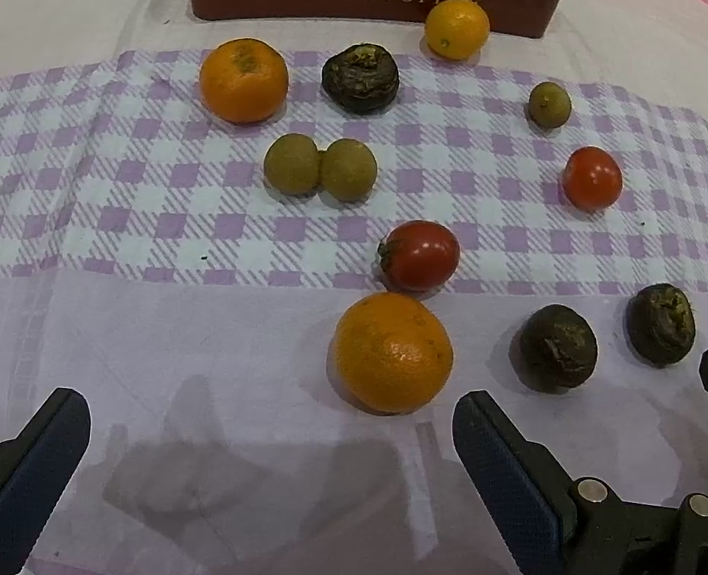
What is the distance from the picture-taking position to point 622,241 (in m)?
0.207

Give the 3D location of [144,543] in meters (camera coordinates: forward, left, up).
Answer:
(0.134, 0.071, -0.096)

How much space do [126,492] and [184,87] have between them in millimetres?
193

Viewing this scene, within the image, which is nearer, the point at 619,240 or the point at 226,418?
the point at 226,418

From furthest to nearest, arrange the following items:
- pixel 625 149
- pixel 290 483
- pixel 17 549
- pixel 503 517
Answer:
1. pixel 625 149
2. pixel 290 483
3. pixel 503 517
4. pixel 17 549

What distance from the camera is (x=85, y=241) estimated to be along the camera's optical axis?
16.6 centimetres

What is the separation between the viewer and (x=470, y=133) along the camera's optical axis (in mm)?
214

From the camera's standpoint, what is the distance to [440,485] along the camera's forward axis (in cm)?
15.8

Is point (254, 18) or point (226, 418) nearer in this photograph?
point (226, 418)

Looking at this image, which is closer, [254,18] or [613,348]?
[613,348]

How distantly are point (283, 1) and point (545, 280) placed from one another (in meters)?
0.201

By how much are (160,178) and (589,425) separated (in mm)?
219

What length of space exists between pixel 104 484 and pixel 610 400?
0.694 ft

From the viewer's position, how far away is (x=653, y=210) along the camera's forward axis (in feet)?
0.703

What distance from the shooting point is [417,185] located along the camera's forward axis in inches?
7.91

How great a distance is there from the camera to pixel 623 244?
0.679 feet

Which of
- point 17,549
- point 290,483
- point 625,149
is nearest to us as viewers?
point 17,549

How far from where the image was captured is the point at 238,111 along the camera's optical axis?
0.613 feet

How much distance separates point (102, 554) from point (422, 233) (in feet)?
0.563

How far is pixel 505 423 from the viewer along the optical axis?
0.308 feet

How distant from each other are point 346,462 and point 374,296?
0.061 m

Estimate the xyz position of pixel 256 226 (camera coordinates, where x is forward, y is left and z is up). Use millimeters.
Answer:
(185, 40, 25)

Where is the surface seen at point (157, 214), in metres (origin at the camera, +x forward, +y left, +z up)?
(0.180, 0.084, 0.031)
